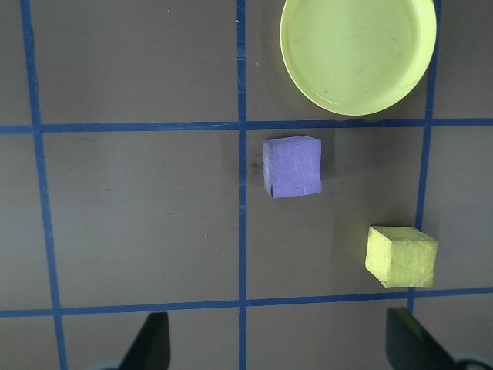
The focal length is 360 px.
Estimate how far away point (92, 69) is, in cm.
41.3
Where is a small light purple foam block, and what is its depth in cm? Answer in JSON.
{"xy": [291, 158], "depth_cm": 39.2}
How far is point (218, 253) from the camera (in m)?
0.470
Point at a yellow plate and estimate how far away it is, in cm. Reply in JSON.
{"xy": [357, 55], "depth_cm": 43.2}
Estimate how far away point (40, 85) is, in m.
0.411
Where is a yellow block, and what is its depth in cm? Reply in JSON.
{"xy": [401, 253], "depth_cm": 42.6}
